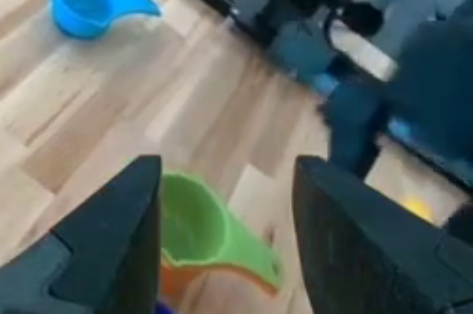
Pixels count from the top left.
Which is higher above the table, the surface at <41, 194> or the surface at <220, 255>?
surface at <220, 255>

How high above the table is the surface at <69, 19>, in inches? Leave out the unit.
0.8

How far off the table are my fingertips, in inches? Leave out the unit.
13.7

